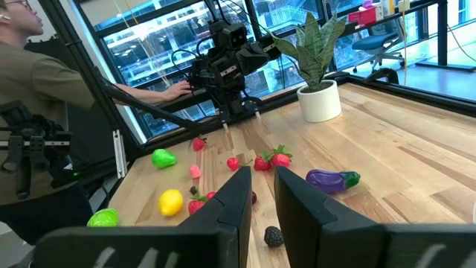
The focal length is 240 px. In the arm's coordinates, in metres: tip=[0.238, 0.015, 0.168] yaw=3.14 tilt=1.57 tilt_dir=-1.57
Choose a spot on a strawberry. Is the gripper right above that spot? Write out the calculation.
Strawberry: pixel (262, 161)
Spot straight below the gripper: below the image
Gap right in the image ≈ -0.024 m
Gap up in the image ≈ 0.318 m
Image right, in the arm's axes = (cos(yaw), sin(yaw)) = (cos(3.14), sin(3.14)) = (-1.000, 0.002)
Image up, in the arm's axes = (-sin(yaw), cos(yaw)) = (-0.002, -1.000)
Move = gap right × image right + gap up × image up = -0.024 × (-1.000, 0.002) + 0.318 × (-0.002, -1.000) = (0.023, -0.318) m
Goal = tip + move = (0.238, 0.015) + (0.023, -0.318) = (0.261, -0.303) m
Length of the move = √(0.023² + (-0.318)²) = 0.319 m
Lined up (within 0.02 m)? 0.319 ≥ 0.02, so no
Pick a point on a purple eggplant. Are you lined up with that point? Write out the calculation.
Purple eggplant: pixel (332, 182)
Spot straight below the gripper: below the image
Gap right in the image ≈ 0.070 m
Gap up in the image ≈ 0.194 m
Image right, in the arm's axes = (cos(yaw), sin(yaw)) = (cos(3.14), sin(3.14)) = (-1.000, 0.002)
Image up, in the arm's axes = (-sin(yaw), cos(yaw)) = (-0.002, -1.000)
Move = gap right × image right + gap up × image up = 0.070 × (-1.000, 0.002) + 0.194 × (-0.002, -1.000) = (-0.070, -0.194) m
Goal = tip + move = (0.238, 0.015) + (-0.070, -0.194) = (0.168, -0.179) m
Length of the move = √((-0.070)² + (-0.194)²) = 0.206 m
Lined up (within 0.02 m)? 0.206 ≥ 0.02, so no
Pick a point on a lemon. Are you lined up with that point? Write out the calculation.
Lemon: pixel (171, 200)
Spot straight below the gripper: below the image
Gap right in the image ≈ -0.193 m
Gap up in the image ≈ 0.262 m
Image right, in the arm's axes = (cos(yaw), sin(yaw)) = (cos(3.14), sin(3.14)) = (-1.000, 0.002)
Image up, in the arm's axes = (-sin(yaw), cos(yaw)) = (-0.002, -1.000)
Move = gap right × image right + gap up × image up = -0.193 × (-1.000, 0.002) + 0.262 × (-0.002, -1.000) = (0.192, -0.262) m
Goal = tip + move = (0.238, 0.015) + (0.192, -0.262) = (0.430, -0.247) m
Length of the move = √(0.192² + (-0.262)²) = 0.325 m
Lined up (within 0.02 m)? 0.325 ≥ 0.02, so no
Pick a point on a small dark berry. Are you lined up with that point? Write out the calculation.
Small dark berry: pixel (273, 234)
Spot straight below the gripper: below the image
Gap right in the image ≈ -0.026 m
Gap up in the image ≈ 0.140 m
Image right, in the arm's axes = (cos(yaw), sin(yaw)) = (cos(3.14), sin(3.14)) = (-1.000, 0.002)
Image up, in the arm's axes = (-sin(yaw), cos(yaw)) = (-0.002, -1.000)
Move = gap right × image right + gap up × image up = -0.026 × (-1.000, 0.002) + 0.140 × (-0.002, -1.000) = (0.026, -0.140) m
Goal = tip + move = (0.238, 0.015) + (0.026, -0.140) = (0.264, -0.125) m
Length of the move = √(0.026² + (-0.140)²) = 0.142 m
Lined up (within 0.02 m)? 0.142 ≥ 0.02, so no
